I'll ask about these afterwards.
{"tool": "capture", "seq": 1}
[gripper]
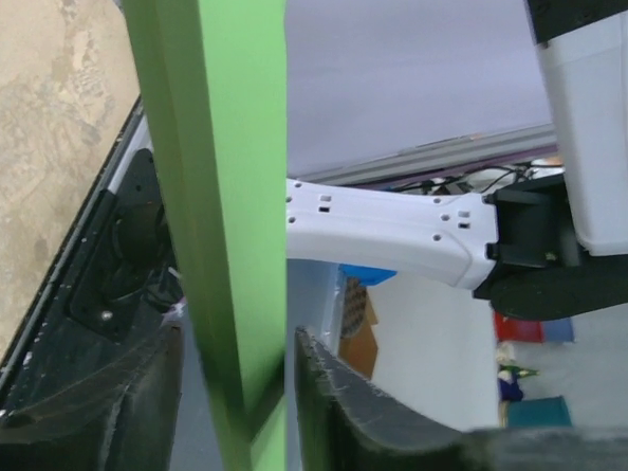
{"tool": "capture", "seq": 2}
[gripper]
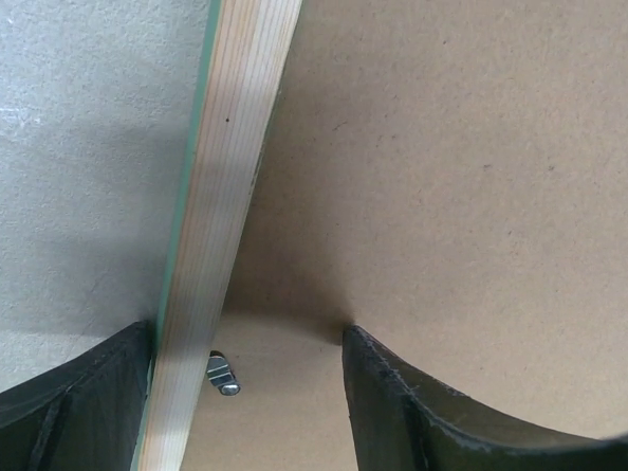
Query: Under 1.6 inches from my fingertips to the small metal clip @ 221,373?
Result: Yes.
